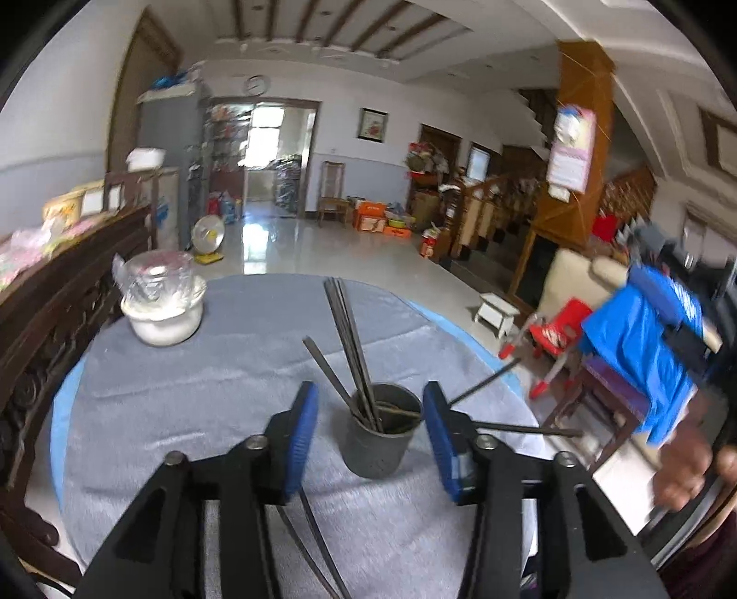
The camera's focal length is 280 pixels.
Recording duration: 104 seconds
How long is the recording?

The recording is 104 seconds long.

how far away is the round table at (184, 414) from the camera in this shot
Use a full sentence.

From where the picture was taken, the round table at (184, 414) is about 323mm away.

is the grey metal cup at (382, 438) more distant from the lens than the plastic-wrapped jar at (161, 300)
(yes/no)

No

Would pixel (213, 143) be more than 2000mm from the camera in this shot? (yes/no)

Yes

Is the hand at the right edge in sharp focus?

No, the hand at the right edge looks blurry.

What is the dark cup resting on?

The dark cup is resting on the grey-covered table.

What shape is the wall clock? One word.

Round

